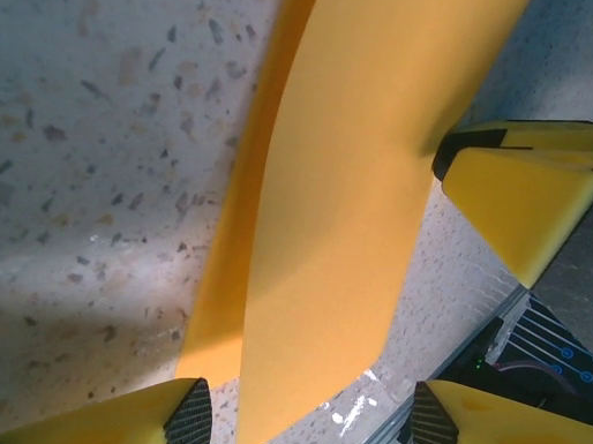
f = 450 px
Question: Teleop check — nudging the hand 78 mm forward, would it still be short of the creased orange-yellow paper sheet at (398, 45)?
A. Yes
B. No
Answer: B. No

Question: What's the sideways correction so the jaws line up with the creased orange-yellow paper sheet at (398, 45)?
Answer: right: 20 mm

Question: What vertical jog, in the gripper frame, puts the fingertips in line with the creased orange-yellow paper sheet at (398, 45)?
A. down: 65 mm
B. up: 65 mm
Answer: B. up: 65 mm

